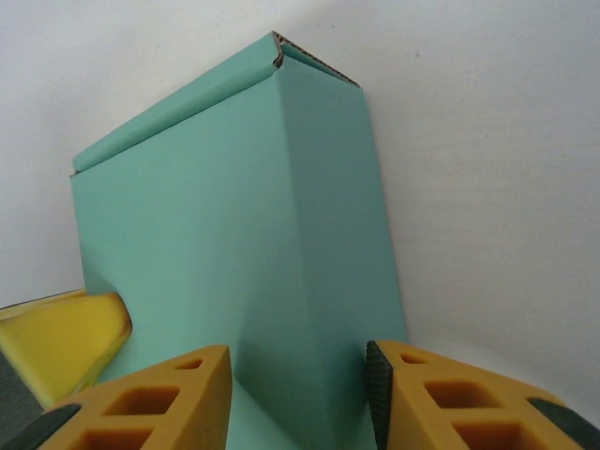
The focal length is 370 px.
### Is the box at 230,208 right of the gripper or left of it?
left

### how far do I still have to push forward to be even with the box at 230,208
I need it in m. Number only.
0.015

